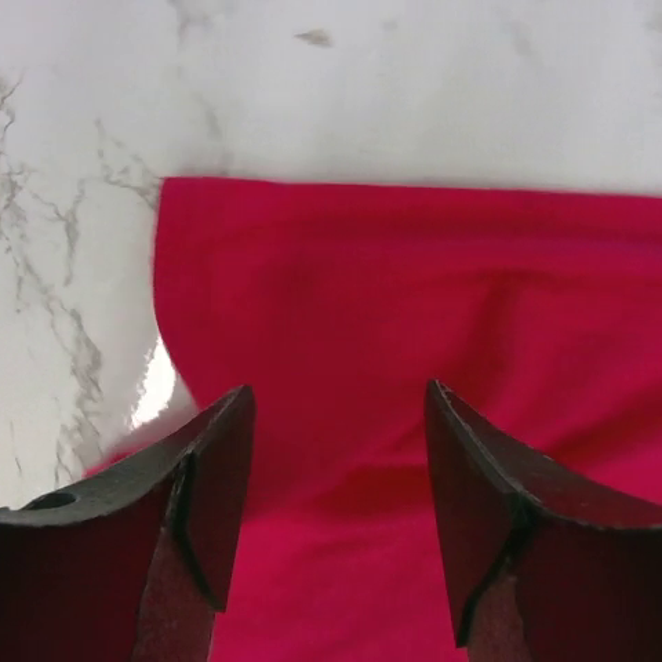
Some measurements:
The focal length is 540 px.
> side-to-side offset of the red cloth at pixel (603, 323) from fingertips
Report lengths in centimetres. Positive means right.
10.5
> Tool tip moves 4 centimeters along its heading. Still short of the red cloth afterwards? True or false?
True.
